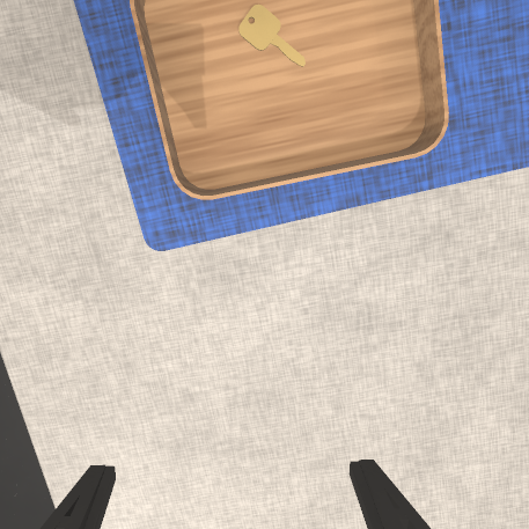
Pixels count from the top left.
Prompt: Do you need to move left to be aligned with the key?
Response: Nope.

Prompt: Along the tool's pointing axis, how far past the tip is the key? Measure in inches. Number only.
Response: 8.7

Prompt: If the end effector travels 4 in straight along where it's pointed, does it stop short of the tray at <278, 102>?
Response: Yep.

Prompt: how much left or right till im lined up with the point at <63, 93>
Measure in inches. Number only. Positive means right.
Response: -4.3

